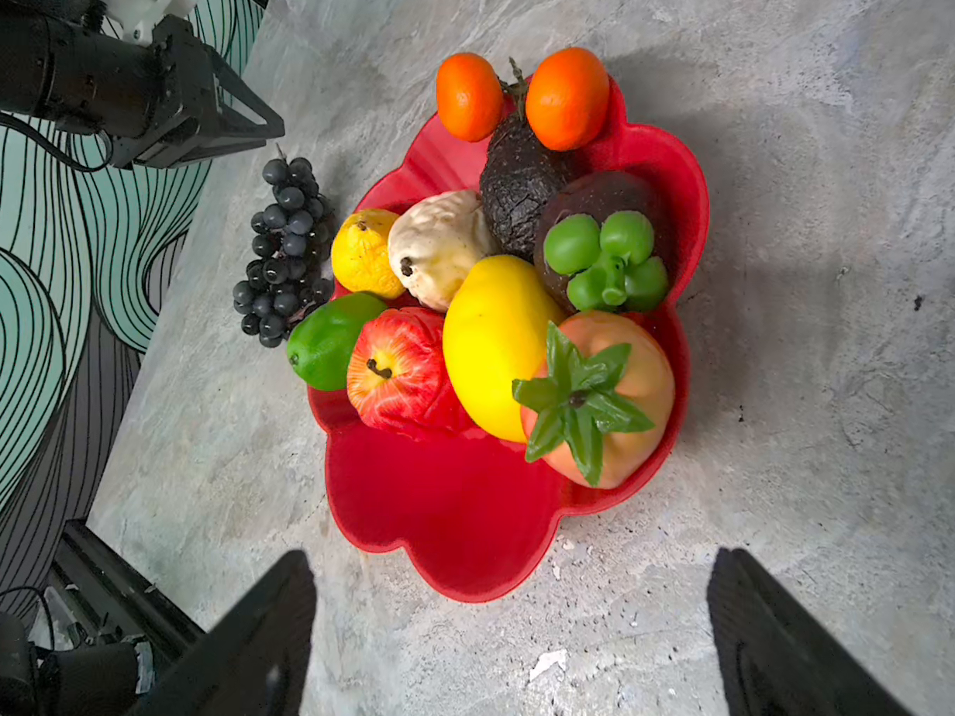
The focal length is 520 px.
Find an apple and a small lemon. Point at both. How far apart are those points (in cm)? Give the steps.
Apple: at (403, 394), depth ≈ 26.3 cm
Small lemon: at (361, 242), depth ≈ 31.9 cm
Gap in the image plane ≈ 8.3 cm
Depth gap = 31.9 - 26.3 = 5.6 cm
Total distance = √(gap in the image plane² + depth gap²) = √(8.3² + 5.6²) = 10.0 cm
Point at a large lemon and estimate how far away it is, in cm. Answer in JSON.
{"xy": [501, 314], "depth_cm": 24.0}
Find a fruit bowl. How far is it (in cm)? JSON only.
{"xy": [439, 494], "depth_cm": 27.6}
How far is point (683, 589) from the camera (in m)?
0.214
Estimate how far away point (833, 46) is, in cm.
25.0
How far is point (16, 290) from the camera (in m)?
0.605
